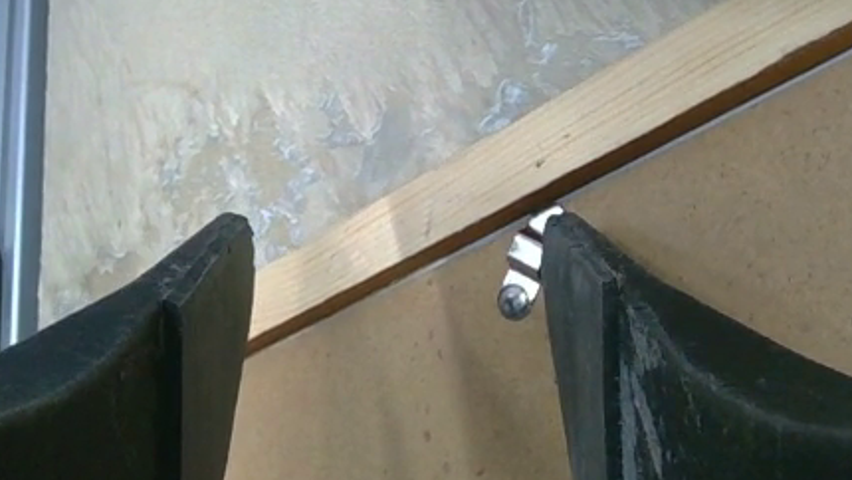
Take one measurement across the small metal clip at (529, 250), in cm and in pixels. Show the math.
Actual size ≈ 2.1 cm
Endpoints: (509, 317), (541, 211)
Size in the image = √((541 - 509)² + (317 - 211)²) = 111 px
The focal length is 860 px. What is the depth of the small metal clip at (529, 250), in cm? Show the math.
Distance from the camera = focal length × actual size / size in the image = 860 × 2.1 / 111 = 16.3 cm
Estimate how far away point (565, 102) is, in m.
0.16
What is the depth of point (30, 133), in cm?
33.4
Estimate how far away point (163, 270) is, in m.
0.11
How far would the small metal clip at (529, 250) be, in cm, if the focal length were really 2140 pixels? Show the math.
Distance from the camera = focal length × actual size / size in the image = 2140 × 2.1 / 111 = 40.5 cm
